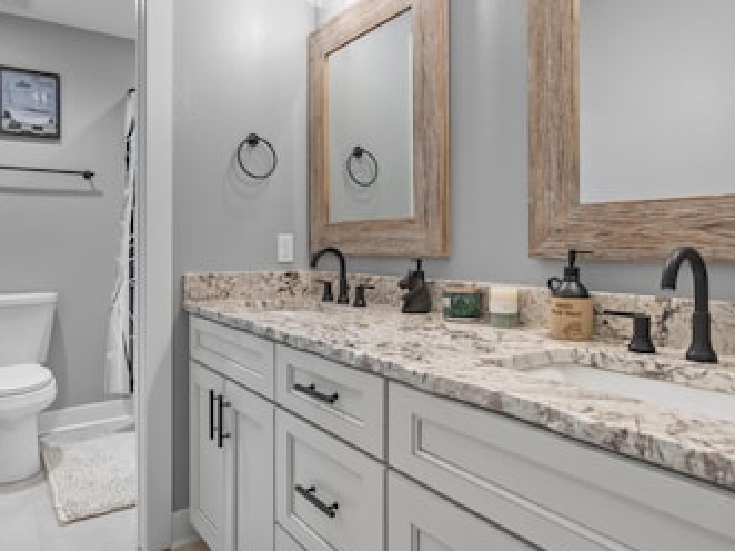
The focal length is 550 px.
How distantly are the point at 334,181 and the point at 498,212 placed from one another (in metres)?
0.81

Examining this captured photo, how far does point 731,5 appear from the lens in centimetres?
104

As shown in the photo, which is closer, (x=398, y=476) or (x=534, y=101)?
(x=398, y=476)

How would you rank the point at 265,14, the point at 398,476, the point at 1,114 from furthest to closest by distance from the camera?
1. the point at 1,114
2. the point at 265,14
3. the point at 398,476

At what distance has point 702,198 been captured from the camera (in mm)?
1103

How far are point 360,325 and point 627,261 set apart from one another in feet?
2.19

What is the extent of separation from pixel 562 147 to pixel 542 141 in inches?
2.3

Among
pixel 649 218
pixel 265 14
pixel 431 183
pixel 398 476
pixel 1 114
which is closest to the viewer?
pixel 398 476

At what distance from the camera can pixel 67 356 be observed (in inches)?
124

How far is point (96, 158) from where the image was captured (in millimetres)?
3179

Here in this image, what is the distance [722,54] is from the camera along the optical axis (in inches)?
42.0

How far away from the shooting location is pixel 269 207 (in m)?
2.20

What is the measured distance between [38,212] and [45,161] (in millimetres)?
294

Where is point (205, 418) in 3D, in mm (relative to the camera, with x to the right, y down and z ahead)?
(-543, 464, 1853)

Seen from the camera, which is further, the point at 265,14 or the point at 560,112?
the point at 265,14

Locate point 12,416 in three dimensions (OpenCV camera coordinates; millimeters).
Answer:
(-1532, 590, 2383)

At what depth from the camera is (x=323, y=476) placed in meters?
1.23

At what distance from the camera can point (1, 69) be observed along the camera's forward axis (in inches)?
113

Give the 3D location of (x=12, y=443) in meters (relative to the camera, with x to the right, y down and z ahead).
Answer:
(-1.59, 0.73, 2.48)

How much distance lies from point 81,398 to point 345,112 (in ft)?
7.70

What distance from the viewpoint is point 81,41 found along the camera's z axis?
3.10 metres

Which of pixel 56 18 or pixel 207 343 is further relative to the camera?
pixel 56 18

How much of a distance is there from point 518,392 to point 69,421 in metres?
3.11
